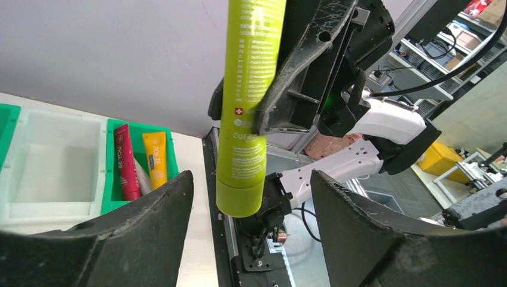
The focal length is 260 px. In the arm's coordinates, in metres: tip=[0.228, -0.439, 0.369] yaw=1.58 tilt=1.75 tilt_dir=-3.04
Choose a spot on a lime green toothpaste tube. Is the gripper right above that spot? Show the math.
Lime green toothpaste tube: at (256, 15)
Going straight down, the gripper lands: below the picture
Gap right in the picture ≈ -0.037 m
Gap up in the picture ≈ 0.010 m
Picture right, in the arm's axes = (cos(yaw), sin(yaw)) = (cos(1.58), sin(1.58)) = (-0.009, 1.000)
Picture up, in the arm's axes = (-sin(yaw), cos(yaw)) = (-1.000, -0.009)
Move = gap right × picture right + gap up × picture up = -0.037 × (-0.009, 1.000) + 0.010 × (-1.000, -0.009) = (-0.010, -0.037) m
Target = tip + move = (0.228, -0.439) + (-0.010, -0.037) = (0.218, -0.476) m
Distance to move = √((-0.010)² + (-0.037)²) = 0.038 m
Lined up (within 0.02 m)? 0.038 ≥ 0.02, so no
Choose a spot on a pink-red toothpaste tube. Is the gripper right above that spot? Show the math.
Pink-red toothpaste tube: at (129, 182)
Going straight down, the gripper lands: below the picture
Gap right in the picture ≈ -0.086 m
Gap up in the picture ≈ 0.210 m
Picture right, in the arm's axes = (cos(yaw), sin(yaw)) = (cos(1.58), sin(1.58)) = (-0.009, 1.000)
Picture up, in the arm's axes = (-sin(yaw), cos(yaw)) = (-1.000, -0.009)
Move = gap right × picture right + gap up × picture up = -0.086 × (-0.009, 1.000) + 0.210 × (-1.000, -0.009) = (-0.209, -0.088) m
Target = tip + move = (0.228, -0.439) + (-0.209, -0.088) = (0.019, -0.527) m
Distance to move = √((-0.209)² + (-0.088)²) = 0.227 m
Lined up (within 0.02 m)? 0.227 ≥ 0.02, so no
